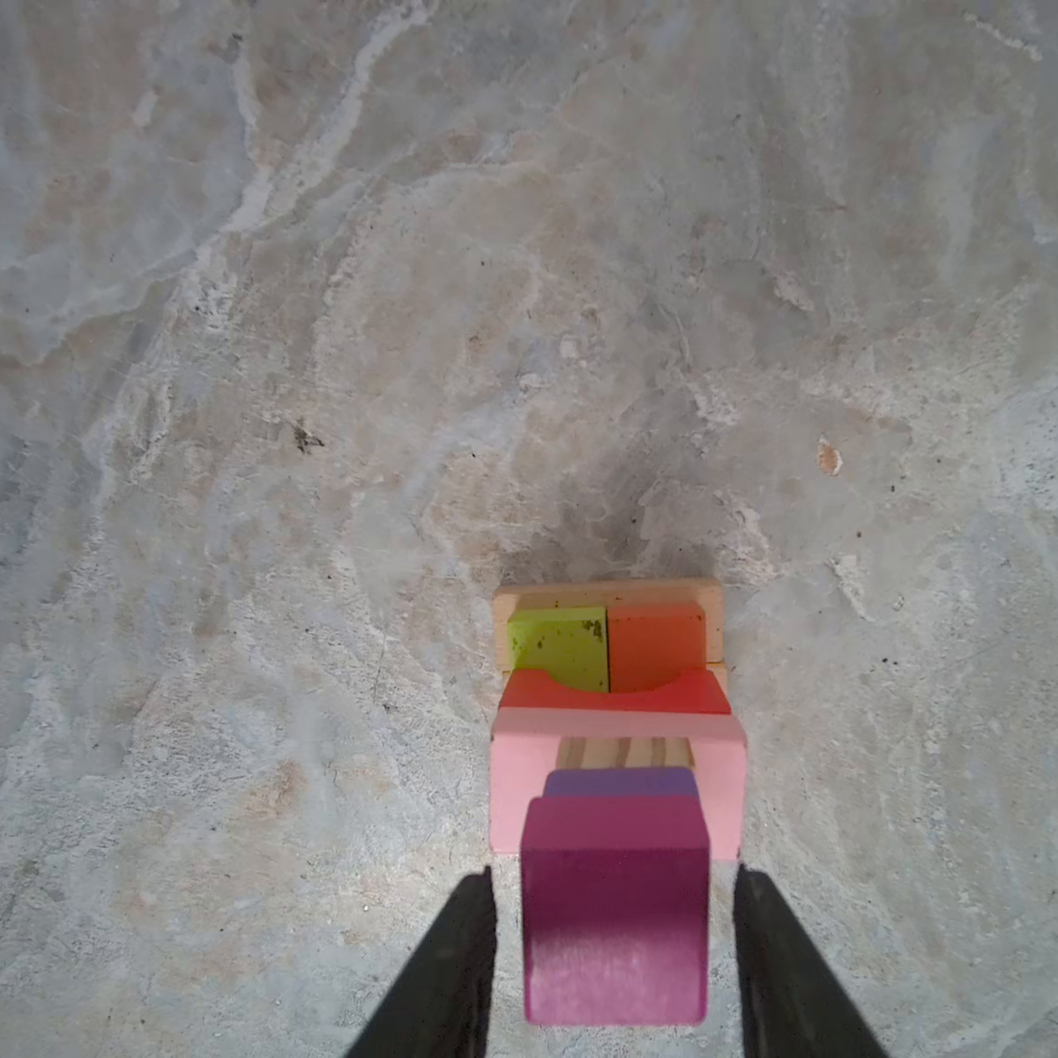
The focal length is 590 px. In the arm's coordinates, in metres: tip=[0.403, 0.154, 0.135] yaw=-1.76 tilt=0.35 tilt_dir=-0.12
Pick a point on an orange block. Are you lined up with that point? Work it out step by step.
Orange block: pixel (658, 637)
Spot straight below the gripper: (607, 910)
Offset right in the image ~ 0.013 m
Offset up in the image ~ 0.021 m
Image right, in the arm's axes = (cos(yaw), sin(yaw)) = (cos(-1.76), sin(-1.76)) = (-0.188, -0.982)
Image up, in the arm's axes = (-sin(yaw), cos(yaw)) = (0.982, -0.188)
Move = offset right * image right + offset up * image up = 0.013 * (-0.188, -0.982) + 0.021 * (0.982, -0.188) = (0.018, -0.017) m
Target = tip + move = (0.403, 0.154) + (0.018, -0.017) = (0.421, 0.137) m
Distance to move = sqrt(0.018**2 + (-0.017)**2) = 0.025 m
Lined up (within 0.02 m)? 0.025 >= 0.02, so no
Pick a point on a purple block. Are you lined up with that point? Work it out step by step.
Purple block: pixel (611, 853)
Spot straight below the gripper: (607, 910)
Offset right in the image ~ 0.001 m
Offset up in the image ~ 0.010 m
Image right, in the arm's axes = (cos(yaw), sin(yaw)) = (cos(-1.76), sin(-1.76)) = (-0.188, -0.982)
Image up, in the arm's axes = (-sin(yaw), cos(yaw)) = (0.982, -0.188)
Move = offset right * image right + offset up * image up = 0.001 * (-0.188, -0.982) + 0.010 * (0.982, -0.188) = (0.010, -0.003) m
Target = tip + move = (0.403, 0.154) + (0.010, -0.003) = (0.413, 0.151) m
Distance to move = sqrt(0.010**2 + (-0.003)**2) = 0.010 m
Lined up (within 0.02 m)? 0.010 < 0.02, so yes
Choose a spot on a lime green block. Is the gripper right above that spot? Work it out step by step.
Lime green block: pixel (558, 641)
Spot straight below the gripper: (607, 910)
Offset right in the image ~ -0.017 m
Offset up in the image ~ 0.020 m
Image right, in the arm's axes = (cos(yaw), sin(yaw)) = (cos(-1.76), sin(-1.76)) = (-0.188, -0.982)
Image up, in the arm's axes = (-sin(yaw), cos(yaw)) = (0.982, -0.188)
Move = offset right * image right + offset up * image up = -0.017 * (-0.188, -0.982) + 0.020 * (0.982, -0.188) = (0.023, 0.013) m
Target = tip + move = (0.403, 0.154) + (0.023, 0.013) = (0.426, 0.167) m
Distance to move = sqrt(0.023**2 + 0.013**2) = 0.026 m
Lined up (within 0.02 m)? 0.026 >= 0.02, so no
